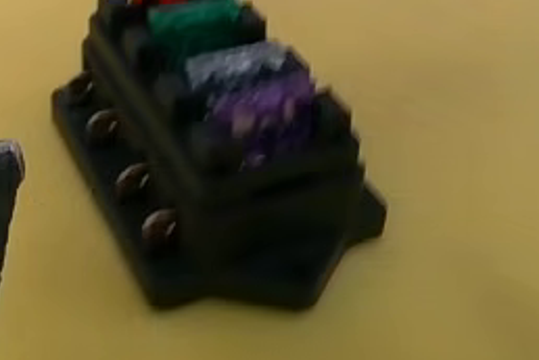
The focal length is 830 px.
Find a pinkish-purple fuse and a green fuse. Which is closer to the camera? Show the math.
Pinkish-purple fuse: pixel (264, 116), depth ≈ 14.8 cm
Green fuse: pixel (199, 26), depth ≈ 17.0 cm
Depths: 14.8 < 17.0
Answer: pinkish-purple fuse
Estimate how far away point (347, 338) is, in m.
0.146
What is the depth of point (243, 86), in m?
0.153
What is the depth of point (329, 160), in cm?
14.9
